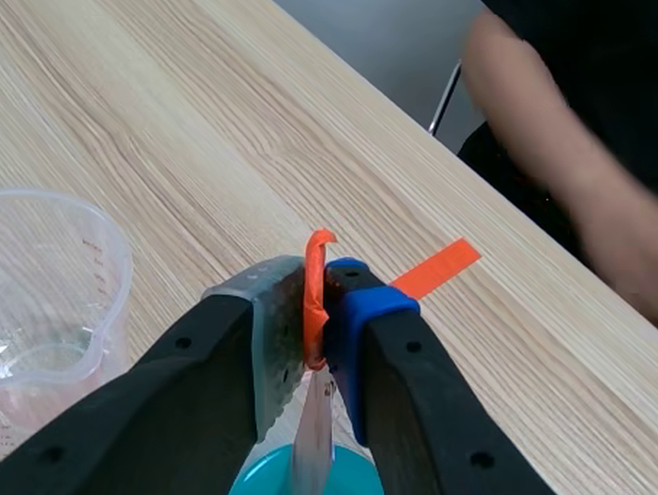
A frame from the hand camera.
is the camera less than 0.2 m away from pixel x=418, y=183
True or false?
False
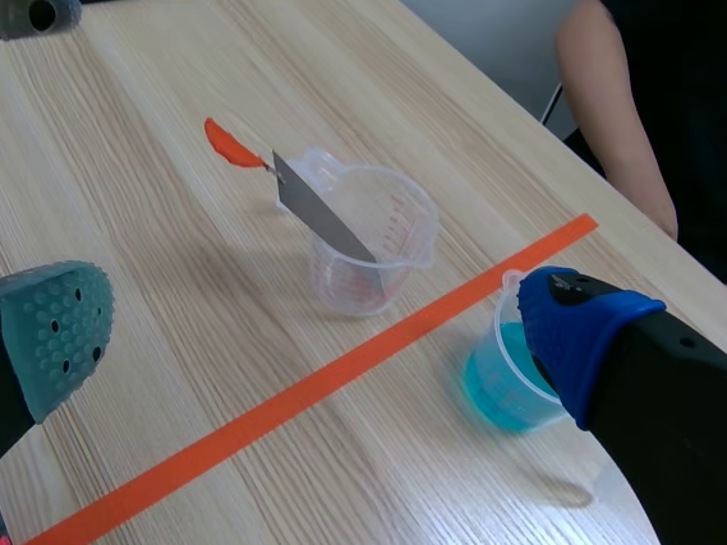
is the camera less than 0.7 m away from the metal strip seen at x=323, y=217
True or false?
True
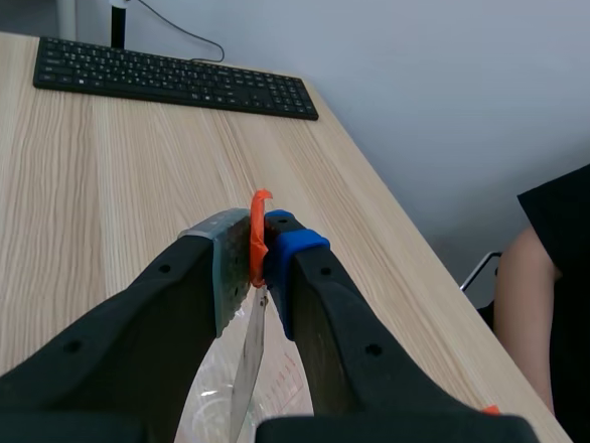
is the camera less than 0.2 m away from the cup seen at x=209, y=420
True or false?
False
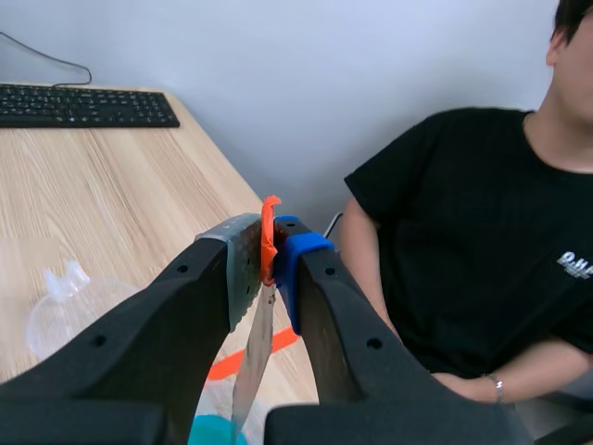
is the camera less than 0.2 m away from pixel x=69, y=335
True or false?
False
